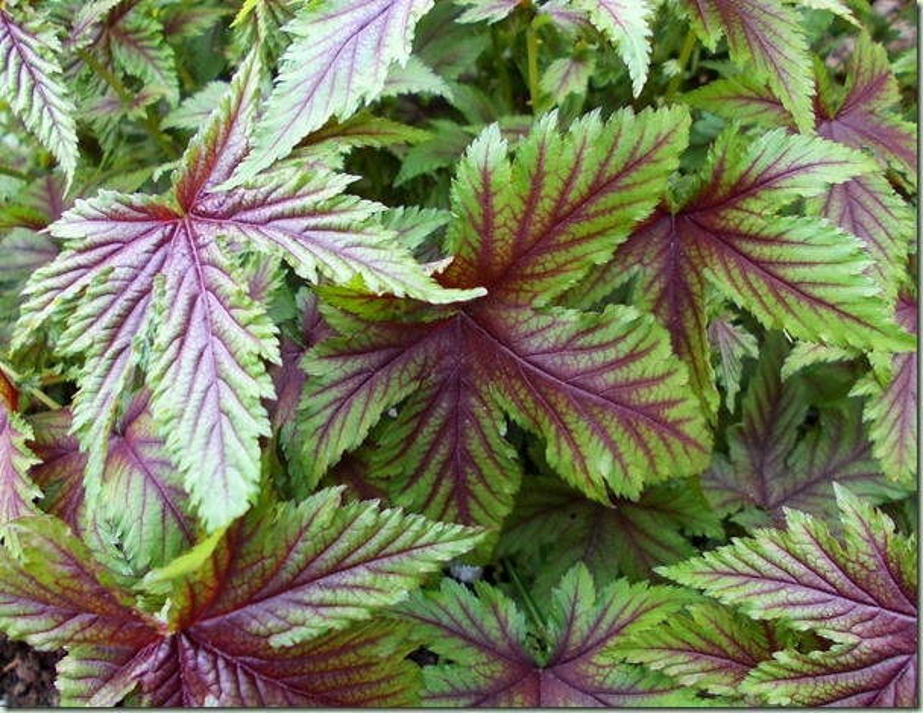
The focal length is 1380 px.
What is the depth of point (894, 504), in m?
0.476
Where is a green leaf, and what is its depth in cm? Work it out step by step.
Location: (556, 657)
Edge pixels: (395, 615), (686, 691)
Size in the image = √((686 - 395)² + (691 - 615)²) = 301 px
True size ≈ 9.0 cm
Distance = focal length · true size / size in the image = 1380 · 9.0 / 301 = 41.3 cm
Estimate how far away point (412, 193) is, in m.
0.516
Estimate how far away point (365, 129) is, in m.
0.417
